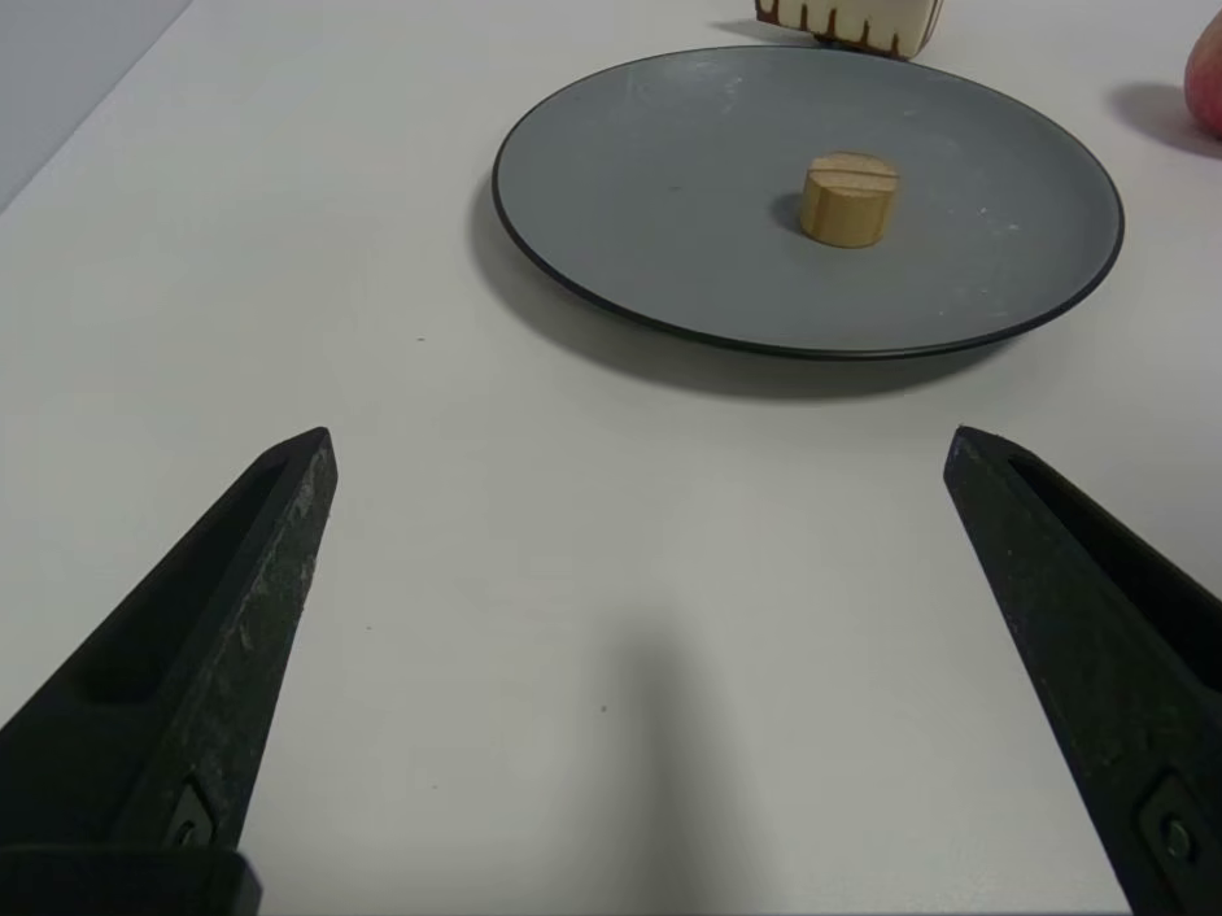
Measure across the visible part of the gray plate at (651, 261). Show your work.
Real span ≈ 21.7 cm
Edges: (493, 202), (1121, 202)
Span in the image = 1121 − 493 = 628 px
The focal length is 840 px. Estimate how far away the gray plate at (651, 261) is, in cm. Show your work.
Distance = focal length × real span ÷ span in the image = 840 × 21.7 ÷ 628 = 29.0 cm
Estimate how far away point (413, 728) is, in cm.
19.0
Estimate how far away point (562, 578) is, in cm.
21.6
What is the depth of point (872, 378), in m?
0.262
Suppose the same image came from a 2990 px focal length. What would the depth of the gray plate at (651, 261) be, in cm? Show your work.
Distance = focal length × real span ÷ span in the image = 2990 × 21.7 ÷ 628 = 103.3 cm
